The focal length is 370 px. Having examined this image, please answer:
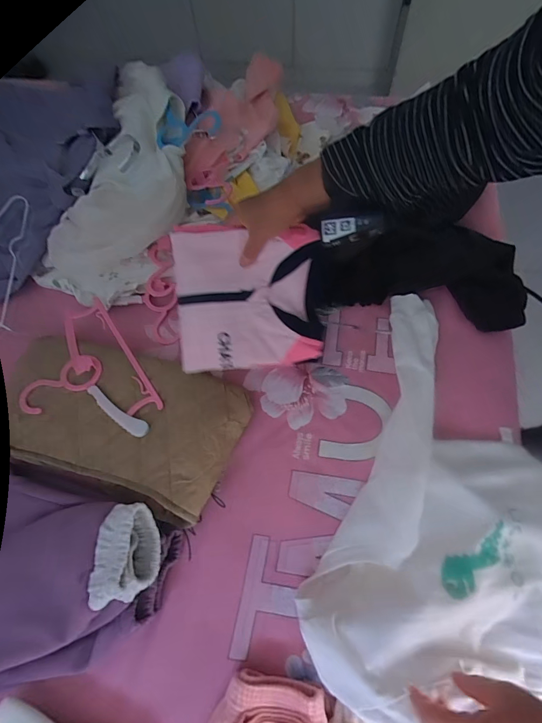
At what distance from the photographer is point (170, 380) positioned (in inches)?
19.77

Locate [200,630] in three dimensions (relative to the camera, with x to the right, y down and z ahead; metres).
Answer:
(-0.079, 0.302, 0.416)

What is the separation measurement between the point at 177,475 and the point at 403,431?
0.281 meters

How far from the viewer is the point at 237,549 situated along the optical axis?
1.471 ft

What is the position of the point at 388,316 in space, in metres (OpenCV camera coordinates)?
(0.178, -0.068, 0.563)

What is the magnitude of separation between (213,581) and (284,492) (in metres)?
0.131

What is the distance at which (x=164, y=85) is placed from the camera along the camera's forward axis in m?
0.622

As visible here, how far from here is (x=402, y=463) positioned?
44.6 centimetres

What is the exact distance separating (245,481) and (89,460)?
19.7 cm

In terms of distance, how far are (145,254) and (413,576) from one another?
22.53 inches

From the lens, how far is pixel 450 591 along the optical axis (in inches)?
15.06

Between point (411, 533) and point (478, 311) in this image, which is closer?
point (411, 533)

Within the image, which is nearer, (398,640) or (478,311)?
(398,640)

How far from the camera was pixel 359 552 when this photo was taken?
1.368 feet

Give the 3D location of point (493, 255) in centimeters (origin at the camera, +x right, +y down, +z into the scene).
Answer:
(32.9, -15.7, 54.8)

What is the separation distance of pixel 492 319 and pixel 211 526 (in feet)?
1.597

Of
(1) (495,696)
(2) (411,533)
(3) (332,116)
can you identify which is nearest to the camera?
(1) (495,696)

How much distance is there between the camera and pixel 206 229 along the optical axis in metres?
0.449

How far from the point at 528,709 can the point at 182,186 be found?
27.48 inches

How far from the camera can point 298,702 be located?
14.31 inches

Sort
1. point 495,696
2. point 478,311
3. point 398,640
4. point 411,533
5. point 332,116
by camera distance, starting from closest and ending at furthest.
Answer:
point 495,696 → point 398,640 → point 411,533 → point 478,311 → point 332,116

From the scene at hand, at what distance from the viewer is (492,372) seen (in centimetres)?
53.0

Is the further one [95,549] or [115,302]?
[115,302]
